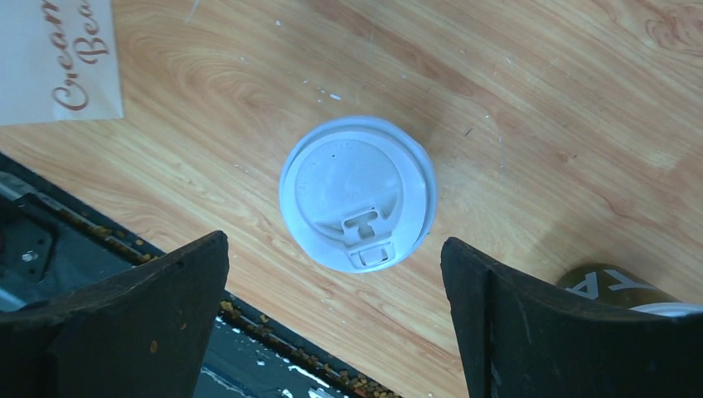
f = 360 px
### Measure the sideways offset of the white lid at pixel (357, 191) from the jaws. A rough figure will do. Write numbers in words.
one centimetre to the right

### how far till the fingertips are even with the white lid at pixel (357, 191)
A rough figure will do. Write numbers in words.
four centimetres

